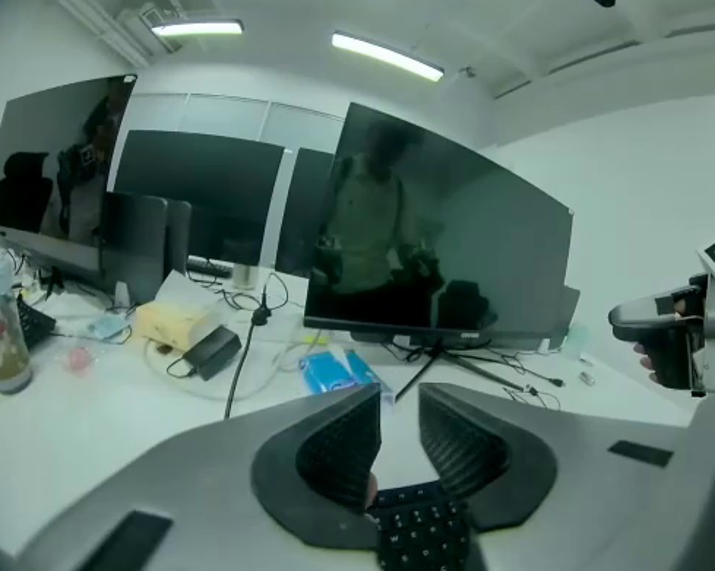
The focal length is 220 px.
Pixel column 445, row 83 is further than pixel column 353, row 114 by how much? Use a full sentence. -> The additional distance from the camera to pixel column 445, row 83, beyond pixel column 353, row 114, is 179.3 centimetres.
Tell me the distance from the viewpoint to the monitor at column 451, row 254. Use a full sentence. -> Measured from the camera, the monitor at column 451, row 254 is 34.3 centimetres away.
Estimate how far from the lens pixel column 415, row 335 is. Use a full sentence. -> The distance from the camera to pixel column 415, row 335 is 35.6 centimetres.
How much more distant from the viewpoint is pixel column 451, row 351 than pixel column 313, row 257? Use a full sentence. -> In this image, pixel column 451, row 351 is behind pixel column 313, row 257 by roughly 21.3 centimetres.
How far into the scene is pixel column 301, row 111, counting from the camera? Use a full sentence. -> From the viewpoint of this photo, pixel column 301, row 111 is 217.8 centimetres away.
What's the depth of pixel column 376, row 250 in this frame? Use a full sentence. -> Pixel column 376, row 250 lies at roughly 32.0 centimetres from the camera.
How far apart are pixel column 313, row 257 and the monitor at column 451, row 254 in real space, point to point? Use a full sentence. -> Pixel column 313, row 257 and the monitor at column 451, row 254 sit about 22.0 centimetres from each other.
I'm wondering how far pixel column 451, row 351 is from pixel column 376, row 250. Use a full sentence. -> Pixel column 451, row 351 lies at a distance from pixel column 376, row 250 of about 36.6 centimetres.
